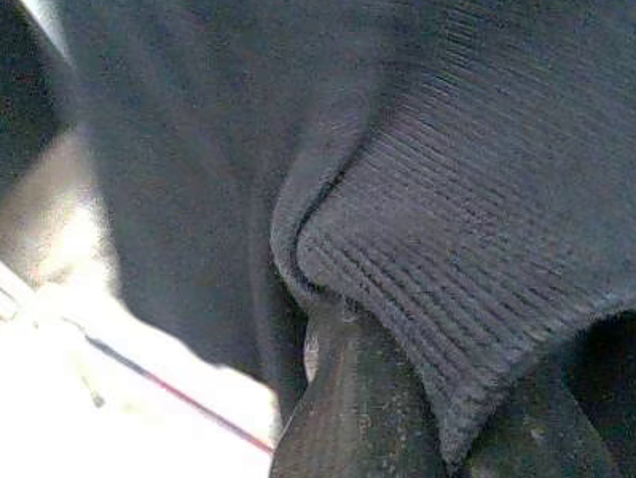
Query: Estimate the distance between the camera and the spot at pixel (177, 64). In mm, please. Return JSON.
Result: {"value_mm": 110}
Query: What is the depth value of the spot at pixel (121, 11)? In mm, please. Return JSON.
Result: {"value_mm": 109}
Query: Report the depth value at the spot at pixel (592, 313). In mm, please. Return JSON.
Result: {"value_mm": 61}
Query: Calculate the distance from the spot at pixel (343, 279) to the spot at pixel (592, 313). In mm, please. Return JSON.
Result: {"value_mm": 26}
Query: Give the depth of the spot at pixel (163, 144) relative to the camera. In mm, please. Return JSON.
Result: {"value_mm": 123}
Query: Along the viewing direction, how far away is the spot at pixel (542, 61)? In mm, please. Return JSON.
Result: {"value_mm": 65}
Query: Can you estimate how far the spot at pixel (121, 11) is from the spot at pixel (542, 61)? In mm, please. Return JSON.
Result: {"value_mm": 73}
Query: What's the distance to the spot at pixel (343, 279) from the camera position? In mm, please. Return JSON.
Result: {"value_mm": 70}
